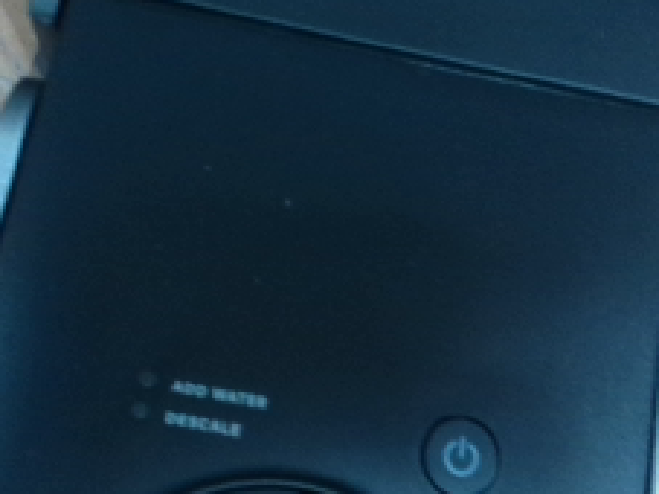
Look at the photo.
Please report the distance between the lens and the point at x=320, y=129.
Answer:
The camera is 14.8 cm from the point at x=320, y=129.
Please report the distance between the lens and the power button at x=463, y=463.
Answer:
The camera is 14.0 cm from the power button at x=463, y=463.
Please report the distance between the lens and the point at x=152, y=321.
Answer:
The camera is 13.8 cm from the point at x=152, y=321.
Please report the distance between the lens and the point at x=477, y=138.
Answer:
The camera is 15.2 cm from the point at x=477, y=138.
